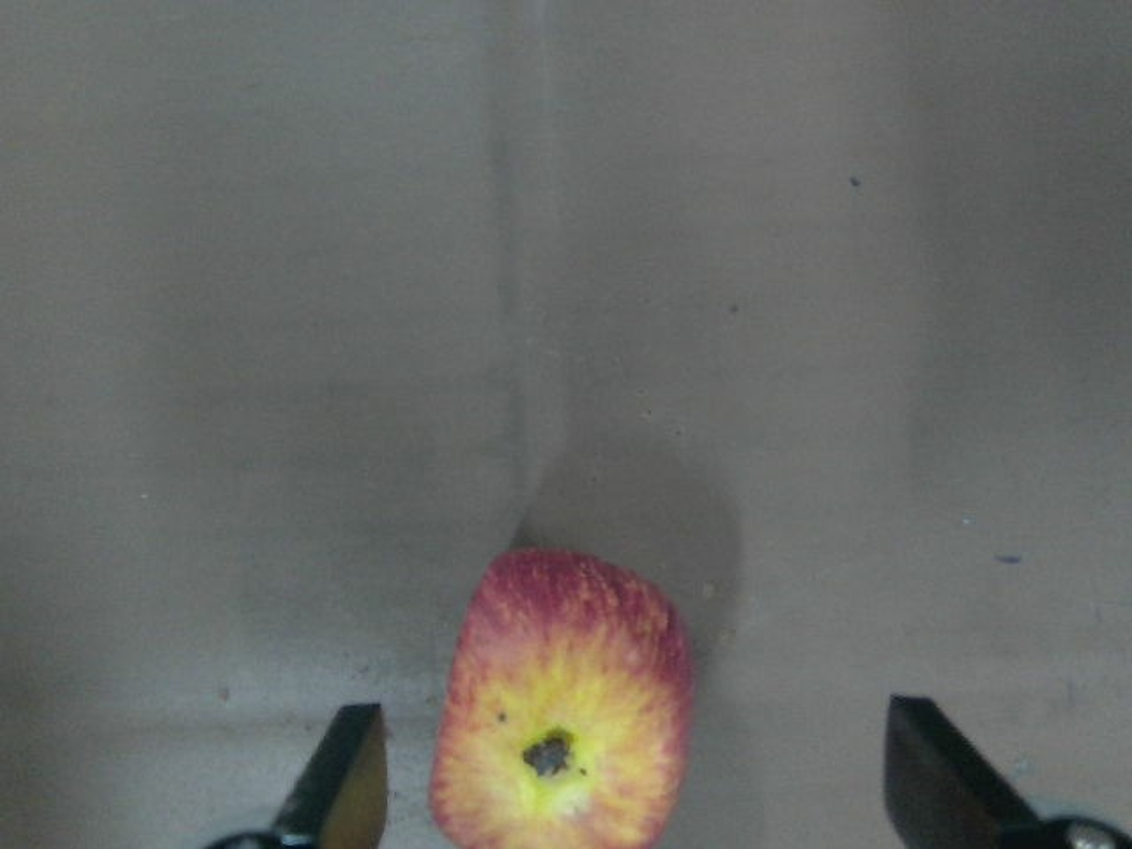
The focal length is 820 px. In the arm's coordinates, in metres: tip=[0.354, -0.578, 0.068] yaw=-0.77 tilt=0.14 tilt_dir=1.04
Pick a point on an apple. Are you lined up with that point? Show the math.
Apple: at (568, 706)
Where the gripper would land: (631, 717)
Gap right in the picture: about -0.012 m
Gap up in the picture: about 0.002 m
Picture right, in the arm's axes = (cos(yaw), sin(yaw)) = (cos(-0.77), sin(-0.77)) = (0.718, -0.696)
Picture up, in the arm's axes = (-sin(yaw), cos(yaw)) = (0.696, 0.718)
Move = gap right * picture right + gap up * picture up = -0.012 * (0.718, -0.696) + 0.002 * (0.696, 0.718) = (-0.007, 0.010) m
Goal = tip + move = (0.354, -0.578) + (-0.007, 0.010) = (0.347, -0.568) m
Length of the move = sqrt((-0.007)^2 + 0.010^2) = 0.012 m
Lined up (within 0.02 m)? 0.012 < 0.02, so yes
